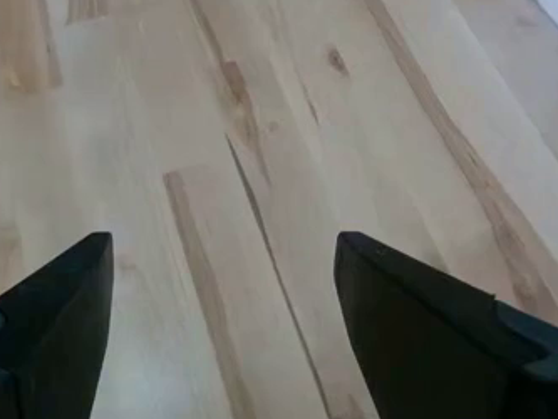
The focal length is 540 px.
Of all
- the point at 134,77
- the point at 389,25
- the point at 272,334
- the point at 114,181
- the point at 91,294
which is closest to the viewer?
the point at 91,294

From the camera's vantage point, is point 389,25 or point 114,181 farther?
point 389,25

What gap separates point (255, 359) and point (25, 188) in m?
0.162

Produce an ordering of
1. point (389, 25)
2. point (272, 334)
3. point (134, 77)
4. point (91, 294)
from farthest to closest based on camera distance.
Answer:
point (389, 25) > point (134, 77) > point (272, 334) > point (91, 294)

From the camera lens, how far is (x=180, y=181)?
1.029 feet

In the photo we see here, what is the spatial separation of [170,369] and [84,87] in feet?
0.591

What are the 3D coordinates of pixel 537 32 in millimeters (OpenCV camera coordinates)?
(164, -114, 374)

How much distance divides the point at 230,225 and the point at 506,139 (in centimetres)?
17.0

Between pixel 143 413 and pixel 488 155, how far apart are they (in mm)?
238

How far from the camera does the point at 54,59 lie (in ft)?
1.103

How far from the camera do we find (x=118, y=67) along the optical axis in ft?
1.109

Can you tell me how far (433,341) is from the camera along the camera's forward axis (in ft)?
0.261

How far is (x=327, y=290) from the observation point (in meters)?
0.299

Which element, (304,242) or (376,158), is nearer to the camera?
(304,242)

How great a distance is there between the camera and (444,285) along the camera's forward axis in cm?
8.7

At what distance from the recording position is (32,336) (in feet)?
0.206

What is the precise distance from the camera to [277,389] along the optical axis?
279 millimetres

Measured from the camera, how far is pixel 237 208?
0.311 metres

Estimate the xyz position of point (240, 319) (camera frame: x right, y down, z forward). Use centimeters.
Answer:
(-2.1, 5.6, 28.9)

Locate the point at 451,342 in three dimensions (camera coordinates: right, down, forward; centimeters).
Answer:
(2.1, 1.7, 7.5)

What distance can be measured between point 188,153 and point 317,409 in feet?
0.505

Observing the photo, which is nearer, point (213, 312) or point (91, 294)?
point (91, 294)

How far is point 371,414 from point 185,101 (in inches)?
7.91
